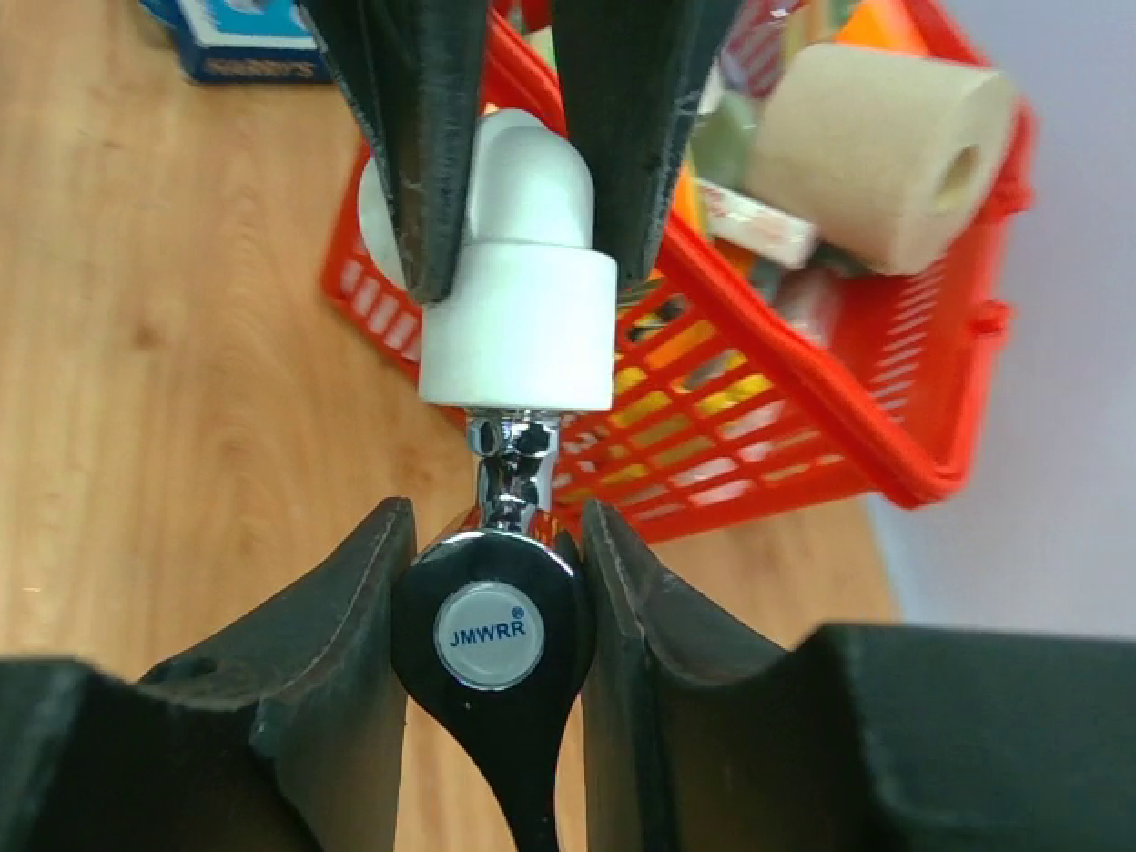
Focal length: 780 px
Q1. Checking: how far is the blue box from my camera right now?
A) 507 millimeters
B) 256 millimeters
C) 65 millimeters
D) 129 millimeters
A1. A) 507 millimeters

Q2. Do you know how wide the white fitting seen at (x=519, y=328) is?
A) 100 millimeters
B) 53 millimeters
C) 28 millimeters
A2. C) 28 millimeters

